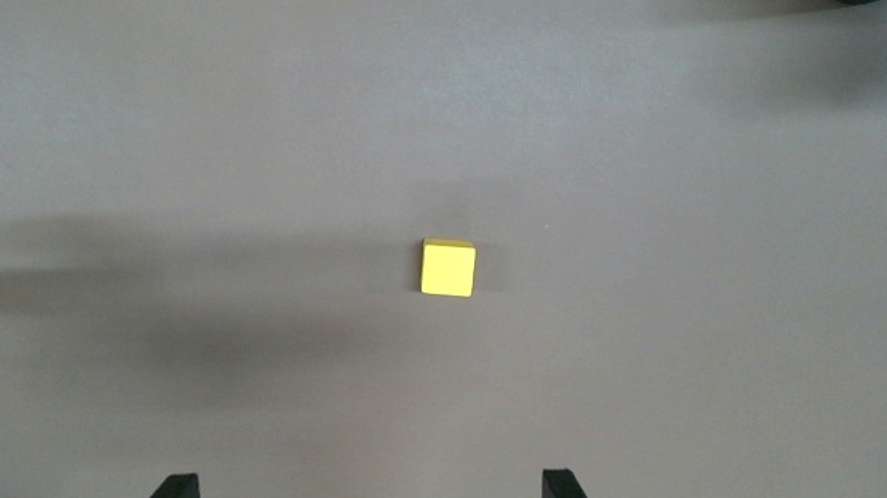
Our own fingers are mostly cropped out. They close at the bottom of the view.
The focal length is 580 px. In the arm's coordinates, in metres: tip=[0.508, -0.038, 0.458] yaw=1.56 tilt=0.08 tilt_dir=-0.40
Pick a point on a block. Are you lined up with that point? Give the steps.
Block: pixel (449, 270)
Going straight down, the gripper lands at: (408, 245)
Offset right in the picture ≈ 0.041 m
Offset up in the picture ≈ -0.018 m
Picture right, in the arm's axes = (cos(yaw), sin(yaw)) = (cos(1.56), sin(1.56)) = (0.011, 1.000)
Picture up, in the arm's axes = (-sin(yaw), cos(yaw)) = (-1.000, 0.011)
Move = offset right · picture right + offset up · picture up = 0.041 · (0.011, 1.000) + (-0.018) · (-1.000, 0.011) = (0.018, 0.041) m
Target = tip + move = (0.508, -0.038) + (0.018, 0.041) = (0.526, 0.003) m
Length of the move = √(0.018² + 0.041²) = 0.045 m
Lined up (within 0.02 m)? 0.045 ≥ 0.02, so no
